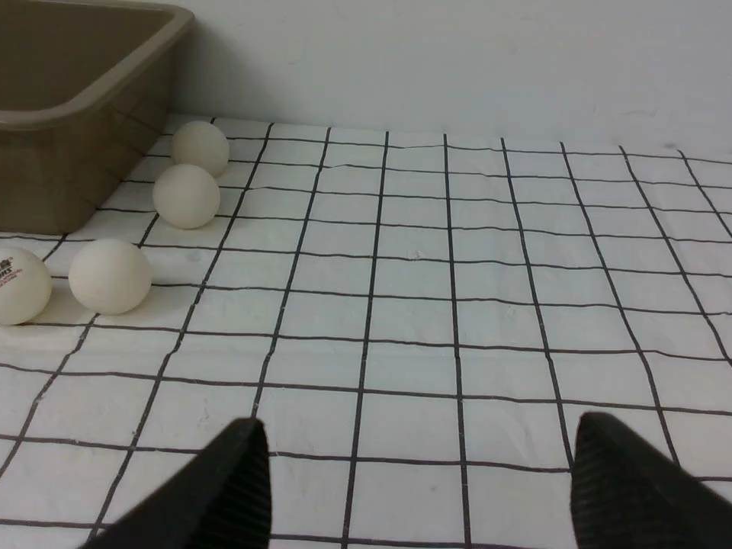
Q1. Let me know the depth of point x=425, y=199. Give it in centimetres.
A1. approximately 49.7 centimetres

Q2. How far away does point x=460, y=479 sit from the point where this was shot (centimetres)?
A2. approximately 29.2 centimetres

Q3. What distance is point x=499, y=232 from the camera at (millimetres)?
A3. approximately 460 millimetres

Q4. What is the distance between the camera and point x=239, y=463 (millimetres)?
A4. approximately 98 millimetres

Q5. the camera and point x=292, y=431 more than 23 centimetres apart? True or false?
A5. true

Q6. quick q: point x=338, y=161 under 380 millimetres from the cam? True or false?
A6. false

